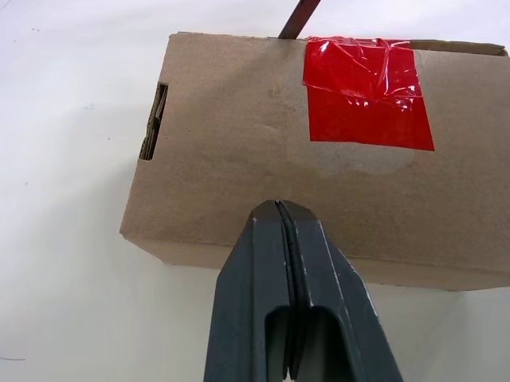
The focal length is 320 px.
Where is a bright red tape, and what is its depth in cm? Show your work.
Pixel: (365, 99)
Edges: (307, 90), (421, 95)
Span in the image = √((421 − 307)² + (95 − 90)²) = 114 px
Actual span ≈ 4.2 cm
Distance from the camera = focal length × actual span / span in the image = 320 × 4.2 / 114 = 11.8 cm
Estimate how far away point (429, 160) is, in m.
0.10
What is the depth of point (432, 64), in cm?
11.9
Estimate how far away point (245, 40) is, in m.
0.12
